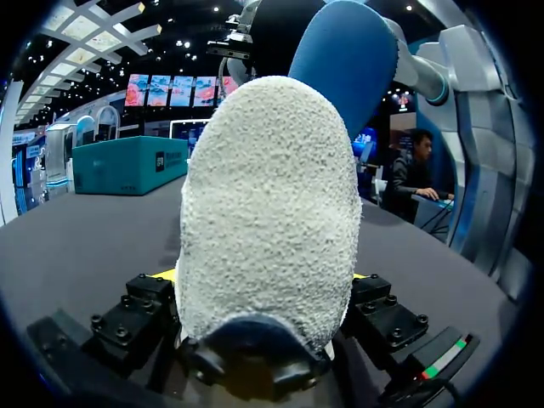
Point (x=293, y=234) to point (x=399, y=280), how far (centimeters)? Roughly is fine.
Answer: 18 cm
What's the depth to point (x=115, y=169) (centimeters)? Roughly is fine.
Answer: 32 cm
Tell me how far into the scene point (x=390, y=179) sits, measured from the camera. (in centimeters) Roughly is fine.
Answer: 121 cm
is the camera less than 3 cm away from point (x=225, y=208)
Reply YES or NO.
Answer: NO
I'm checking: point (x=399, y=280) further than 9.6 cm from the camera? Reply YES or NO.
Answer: YES
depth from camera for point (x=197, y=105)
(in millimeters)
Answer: 4207 mm
